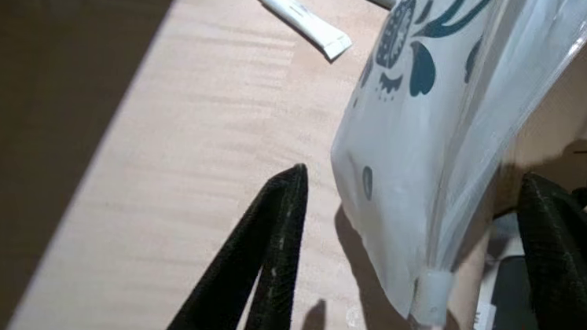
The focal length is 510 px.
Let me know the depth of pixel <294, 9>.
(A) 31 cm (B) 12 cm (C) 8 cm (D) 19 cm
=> (A)
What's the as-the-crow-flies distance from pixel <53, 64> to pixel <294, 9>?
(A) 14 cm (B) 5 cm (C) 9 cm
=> (A)
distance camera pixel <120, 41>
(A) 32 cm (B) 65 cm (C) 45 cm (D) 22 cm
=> (A)
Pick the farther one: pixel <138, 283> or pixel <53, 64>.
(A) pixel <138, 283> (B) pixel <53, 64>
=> (B)
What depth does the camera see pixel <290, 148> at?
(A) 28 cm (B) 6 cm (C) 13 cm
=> (A)
